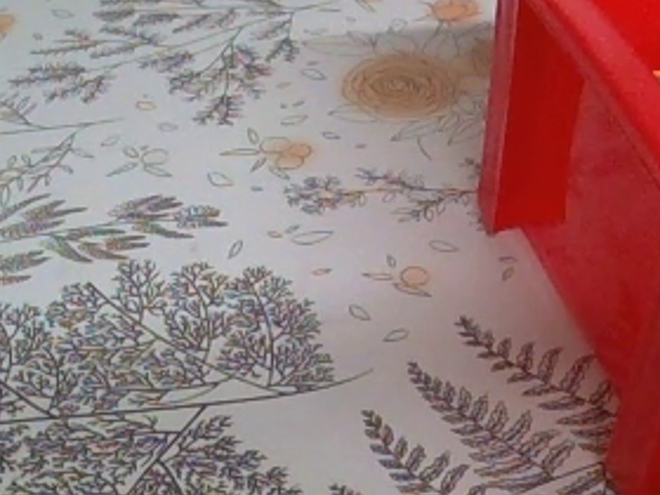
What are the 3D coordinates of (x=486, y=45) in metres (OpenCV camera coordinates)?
(0.056, -0.071, 0.330)

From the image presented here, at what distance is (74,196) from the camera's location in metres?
0.275

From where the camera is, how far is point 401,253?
0.250 meters

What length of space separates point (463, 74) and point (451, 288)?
0.346 feet

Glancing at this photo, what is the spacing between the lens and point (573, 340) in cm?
22.4

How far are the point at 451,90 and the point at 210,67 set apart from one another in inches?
3.31

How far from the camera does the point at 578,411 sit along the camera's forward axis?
207 mm

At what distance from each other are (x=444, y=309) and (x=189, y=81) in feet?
0.446

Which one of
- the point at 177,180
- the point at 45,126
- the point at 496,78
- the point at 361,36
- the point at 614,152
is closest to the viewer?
the point at 614,152

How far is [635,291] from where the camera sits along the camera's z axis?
184 millimetres

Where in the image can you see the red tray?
[654, 293]

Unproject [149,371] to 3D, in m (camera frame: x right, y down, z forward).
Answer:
(-0.043, 0.030, 0.223)

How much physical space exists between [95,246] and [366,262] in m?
0.075

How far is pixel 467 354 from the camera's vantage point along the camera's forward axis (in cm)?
22.2

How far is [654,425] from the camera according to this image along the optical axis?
16.4 cm

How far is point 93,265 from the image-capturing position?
252 millimetres

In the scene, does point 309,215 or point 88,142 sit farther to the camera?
point 88,142

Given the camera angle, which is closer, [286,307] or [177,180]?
[286,307]
